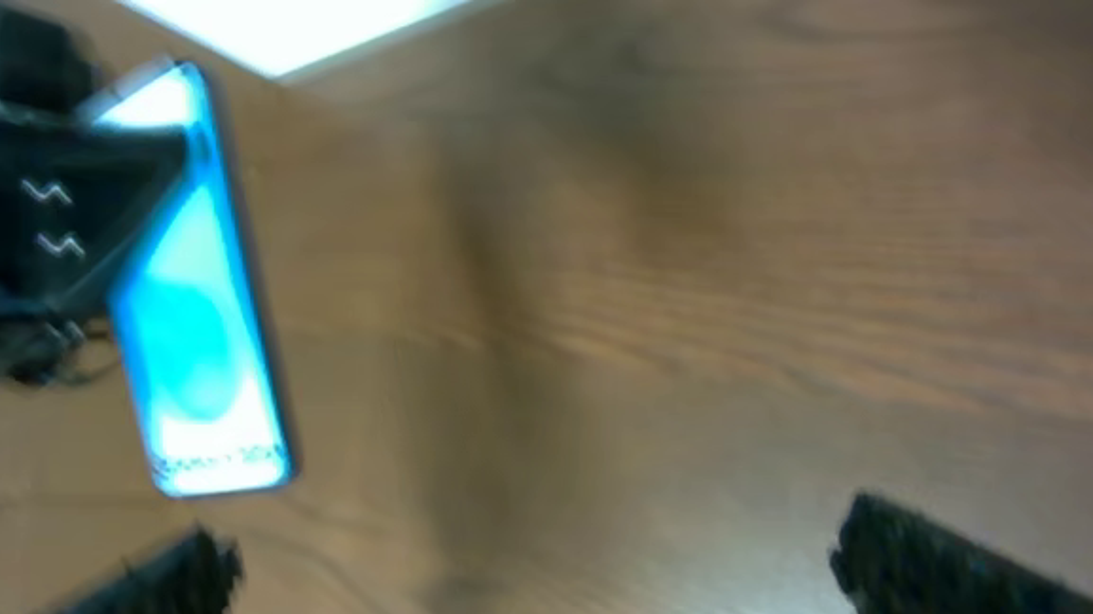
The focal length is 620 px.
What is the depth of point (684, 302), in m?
0.42
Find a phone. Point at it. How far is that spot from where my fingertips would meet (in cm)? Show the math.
Where the fingertips would meet: at (508, 564), depth ≈ 9.5 cm
Phone: at (188, 306), depth ≈ 23.1 cm
Ahead = object depth − fingertip depth = 23.1 − 9.5 = 13.6 cm
Right of the fingertips ≈ -12.1 cm
Down from the fingertips ≈ -4.7 cm
Straight-line distance = √(ahead² + right² + down²) = √(13.6² + (-12.1)² + (-4.7)²) = 18.8 cm
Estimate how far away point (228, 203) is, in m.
0.22
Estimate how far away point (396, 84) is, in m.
0.69
